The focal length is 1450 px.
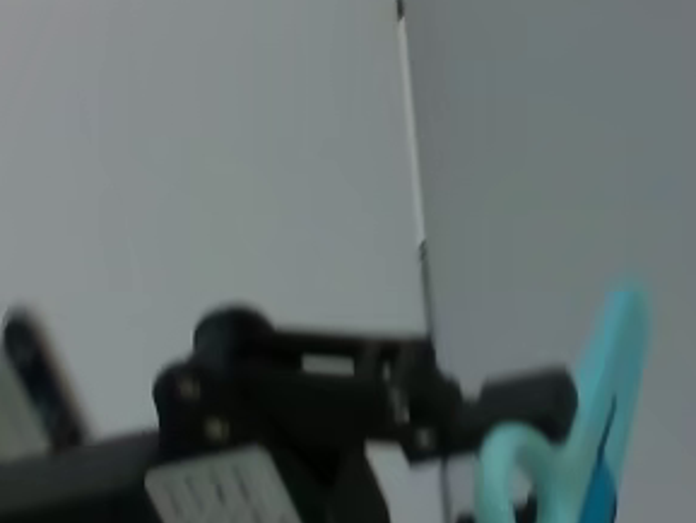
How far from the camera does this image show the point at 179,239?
885 mm

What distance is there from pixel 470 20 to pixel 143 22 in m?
0.199

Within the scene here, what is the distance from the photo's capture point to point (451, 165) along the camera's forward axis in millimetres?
927

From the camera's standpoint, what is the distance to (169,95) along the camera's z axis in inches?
34.83

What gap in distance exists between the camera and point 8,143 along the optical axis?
0.839 metres

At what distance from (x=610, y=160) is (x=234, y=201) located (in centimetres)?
24.2

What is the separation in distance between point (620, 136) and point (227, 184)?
251 mm

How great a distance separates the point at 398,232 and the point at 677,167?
25.3cm

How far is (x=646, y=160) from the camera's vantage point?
2.508 ft

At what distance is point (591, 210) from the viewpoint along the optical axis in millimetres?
808

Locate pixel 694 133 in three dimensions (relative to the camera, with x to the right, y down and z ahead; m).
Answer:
(0.175, -0.065, 0.732)

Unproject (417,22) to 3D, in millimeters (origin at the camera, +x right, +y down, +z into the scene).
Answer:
(45, -155, 947)

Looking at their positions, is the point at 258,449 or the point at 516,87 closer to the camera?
the point at 258,449

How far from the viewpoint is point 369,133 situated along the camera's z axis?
948 mm

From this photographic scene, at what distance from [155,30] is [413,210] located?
207 millimetres

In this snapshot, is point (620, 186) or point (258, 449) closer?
point (258, 449)

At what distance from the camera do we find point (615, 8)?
776mm

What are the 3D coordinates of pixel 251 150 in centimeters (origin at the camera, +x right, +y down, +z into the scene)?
(-6.0, -6.9, 90.9)

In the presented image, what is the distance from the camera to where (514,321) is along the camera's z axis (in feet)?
2.894

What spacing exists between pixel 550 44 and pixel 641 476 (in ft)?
0.813

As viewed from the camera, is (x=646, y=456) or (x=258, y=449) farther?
(x=646, y=456)
